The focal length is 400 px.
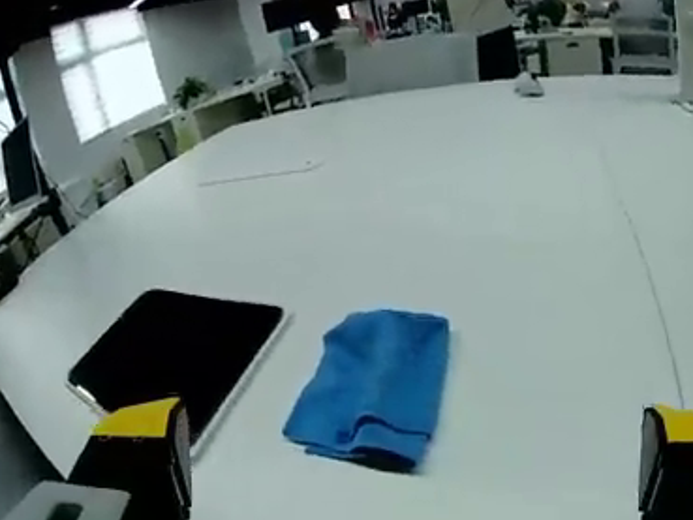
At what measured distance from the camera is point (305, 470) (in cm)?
21.3

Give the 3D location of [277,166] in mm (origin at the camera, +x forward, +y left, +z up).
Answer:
(741, 136, 179)

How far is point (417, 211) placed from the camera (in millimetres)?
439

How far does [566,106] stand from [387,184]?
1.439 ft

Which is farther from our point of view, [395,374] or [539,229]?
[539,229]

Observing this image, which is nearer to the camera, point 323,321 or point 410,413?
point 410,413

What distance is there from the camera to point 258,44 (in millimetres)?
5618

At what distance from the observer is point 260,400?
0.878 ft

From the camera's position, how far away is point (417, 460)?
0.19 metres

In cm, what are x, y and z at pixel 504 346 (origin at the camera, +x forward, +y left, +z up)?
(24.7, -10.5, -6.0)

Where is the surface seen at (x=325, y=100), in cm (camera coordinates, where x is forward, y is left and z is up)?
(228.2, 14.3, 97.1)

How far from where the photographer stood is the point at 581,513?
139 mm

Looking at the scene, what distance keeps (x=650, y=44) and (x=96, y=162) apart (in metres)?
6.17

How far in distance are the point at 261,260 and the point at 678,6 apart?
82.8cm

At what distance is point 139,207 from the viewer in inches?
32.21

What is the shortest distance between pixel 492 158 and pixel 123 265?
578 mm

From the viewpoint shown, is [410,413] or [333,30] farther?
[333,30]

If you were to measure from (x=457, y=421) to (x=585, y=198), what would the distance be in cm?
29.0

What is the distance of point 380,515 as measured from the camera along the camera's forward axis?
0.581 ft

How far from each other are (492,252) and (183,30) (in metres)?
6.58

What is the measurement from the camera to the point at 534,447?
180mm

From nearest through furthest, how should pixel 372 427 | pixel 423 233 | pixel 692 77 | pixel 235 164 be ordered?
pixel 372 427, pixel 423 233, pixel 692 77, pixel 235 164

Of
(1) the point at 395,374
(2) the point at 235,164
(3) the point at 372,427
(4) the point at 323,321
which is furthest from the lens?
(2) the point at 235,164
